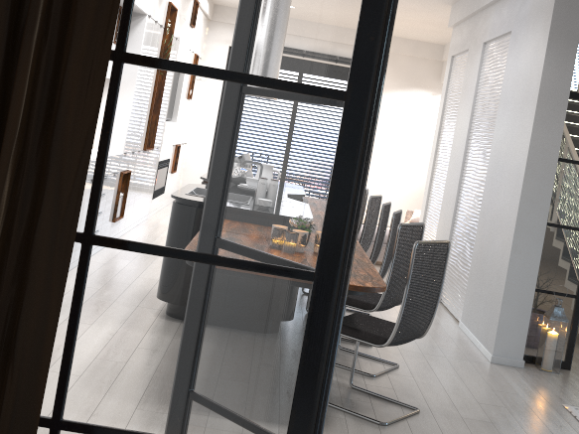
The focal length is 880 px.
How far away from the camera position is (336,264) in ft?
8.13

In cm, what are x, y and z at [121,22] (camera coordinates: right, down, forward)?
(-46, -54, 241)

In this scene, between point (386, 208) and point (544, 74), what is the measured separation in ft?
5.81

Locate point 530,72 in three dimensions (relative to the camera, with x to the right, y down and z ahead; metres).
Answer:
(1.92, -1.15, 6.89)

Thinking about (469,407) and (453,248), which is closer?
(469,407)

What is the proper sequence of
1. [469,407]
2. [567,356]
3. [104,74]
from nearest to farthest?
1. [104,74]
2. [469,407]
3. [567,356]

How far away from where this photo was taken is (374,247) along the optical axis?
24.0ft

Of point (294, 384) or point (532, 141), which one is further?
point (532, 141)

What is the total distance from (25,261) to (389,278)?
3.83 metres

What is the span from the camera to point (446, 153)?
33.0 feet

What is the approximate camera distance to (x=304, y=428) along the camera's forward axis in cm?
253

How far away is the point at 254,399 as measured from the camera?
8.29 feet

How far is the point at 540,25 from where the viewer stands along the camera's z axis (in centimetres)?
681

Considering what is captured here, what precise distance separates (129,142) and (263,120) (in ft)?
1.24

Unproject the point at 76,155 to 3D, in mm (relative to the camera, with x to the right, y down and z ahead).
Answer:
(-495, -144, 2062)

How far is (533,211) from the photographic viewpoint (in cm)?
668

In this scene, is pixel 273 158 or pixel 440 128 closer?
pixel 273 158

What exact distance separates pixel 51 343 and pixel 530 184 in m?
5.20

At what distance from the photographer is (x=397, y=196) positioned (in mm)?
15062

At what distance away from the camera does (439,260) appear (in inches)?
199

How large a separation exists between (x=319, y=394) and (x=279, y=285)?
1.06 feet

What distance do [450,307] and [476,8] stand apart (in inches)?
125

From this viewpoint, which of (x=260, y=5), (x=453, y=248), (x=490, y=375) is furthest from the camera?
(x=453, y=248)
